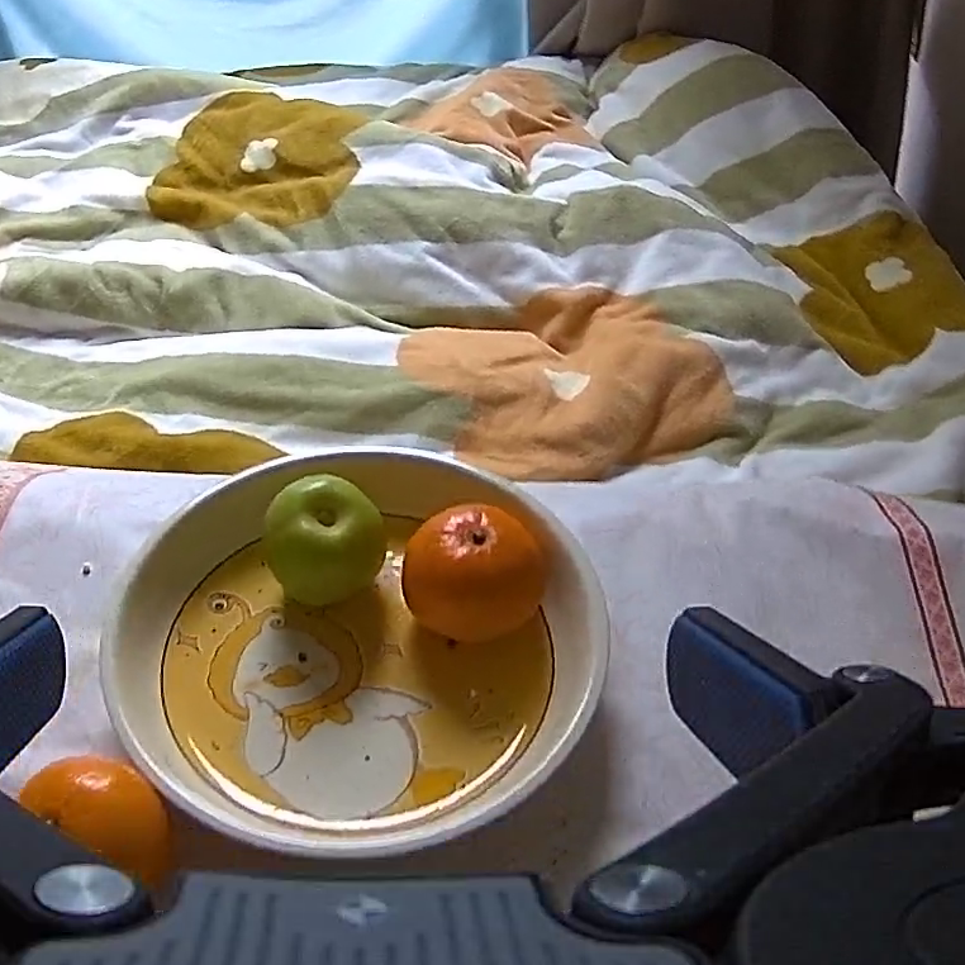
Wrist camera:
Does dragging the green apple rightward take it away from the middle of the image?
no

Would the test x < width / 2 evaluate to true for the green apple?
yes

